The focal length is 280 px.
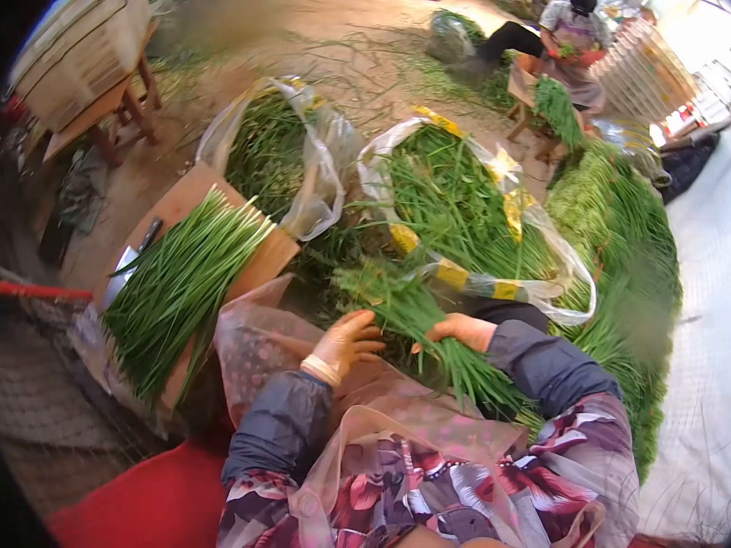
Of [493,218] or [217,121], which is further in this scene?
[217,121]

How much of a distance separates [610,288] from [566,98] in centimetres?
98.7

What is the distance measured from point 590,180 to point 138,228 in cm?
143.5

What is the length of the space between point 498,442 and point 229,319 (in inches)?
16.33

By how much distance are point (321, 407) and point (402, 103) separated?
3.941 feet

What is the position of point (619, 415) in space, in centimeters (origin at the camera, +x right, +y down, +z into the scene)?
(27.9, 16.2, 18.3)

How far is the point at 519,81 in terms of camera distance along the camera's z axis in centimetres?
93.3

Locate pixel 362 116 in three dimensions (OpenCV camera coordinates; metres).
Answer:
(-0.022, -0.643, 1.021)

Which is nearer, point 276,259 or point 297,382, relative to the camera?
point 297,382

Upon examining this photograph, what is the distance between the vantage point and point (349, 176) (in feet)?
2.974

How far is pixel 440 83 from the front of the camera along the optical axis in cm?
119.7

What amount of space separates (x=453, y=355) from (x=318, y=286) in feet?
1.601

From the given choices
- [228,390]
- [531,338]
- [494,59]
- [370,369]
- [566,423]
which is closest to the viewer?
[566,423]

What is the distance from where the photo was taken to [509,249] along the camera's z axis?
2.040 feet

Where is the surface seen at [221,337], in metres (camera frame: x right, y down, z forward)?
(-0.229, 0.100, 0.395)

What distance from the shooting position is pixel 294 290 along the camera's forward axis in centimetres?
78.7

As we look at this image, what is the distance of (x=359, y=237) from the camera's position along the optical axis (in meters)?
0.866

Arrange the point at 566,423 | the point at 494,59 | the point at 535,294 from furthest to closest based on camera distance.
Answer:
the point at 494,59 > the point at 535,294 > the point at 566,423

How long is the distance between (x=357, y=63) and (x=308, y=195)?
93.1 cm

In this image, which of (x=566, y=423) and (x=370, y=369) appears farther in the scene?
(x=370, y=369)

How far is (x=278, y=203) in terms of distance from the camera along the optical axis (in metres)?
0.801

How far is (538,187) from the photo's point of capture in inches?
45.46

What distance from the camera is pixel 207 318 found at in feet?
1.559
